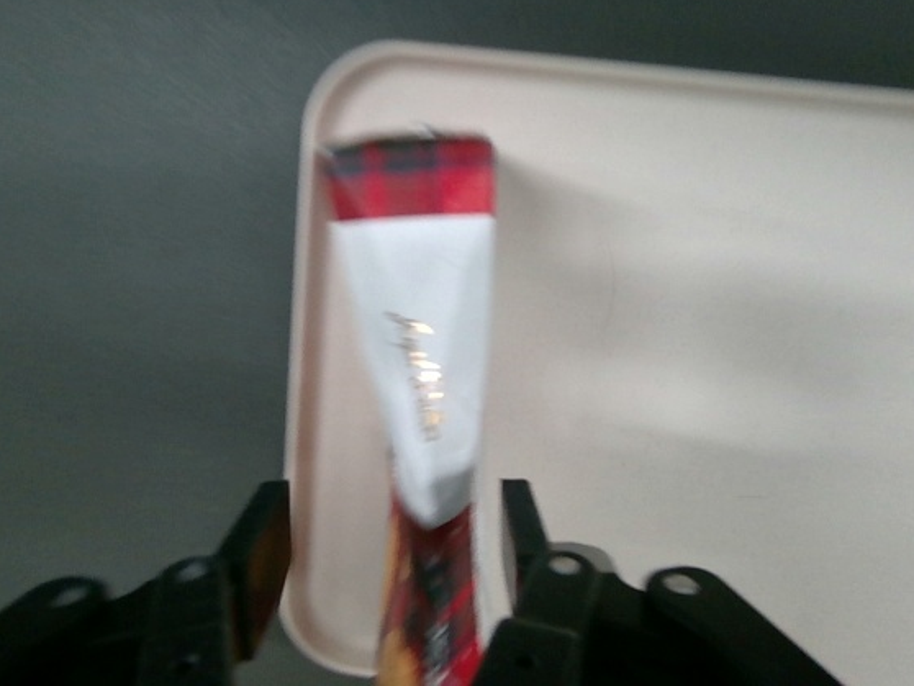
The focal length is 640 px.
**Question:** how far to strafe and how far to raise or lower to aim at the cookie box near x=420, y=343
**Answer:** Move 0.009 m to the right and 0.046 m up to align with the cookie box near x=420, y=343.

